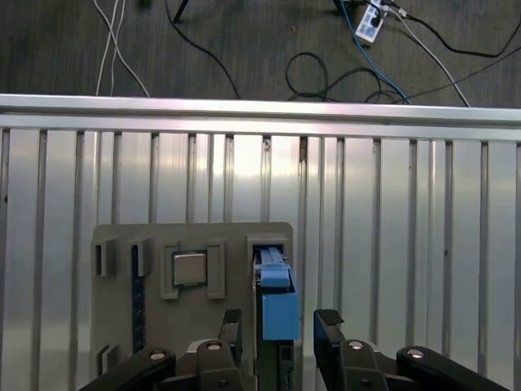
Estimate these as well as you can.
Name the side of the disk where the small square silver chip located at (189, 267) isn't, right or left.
right
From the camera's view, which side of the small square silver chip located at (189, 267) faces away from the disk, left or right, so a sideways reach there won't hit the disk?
left
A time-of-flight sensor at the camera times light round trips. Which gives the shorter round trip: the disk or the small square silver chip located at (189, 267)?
the disk
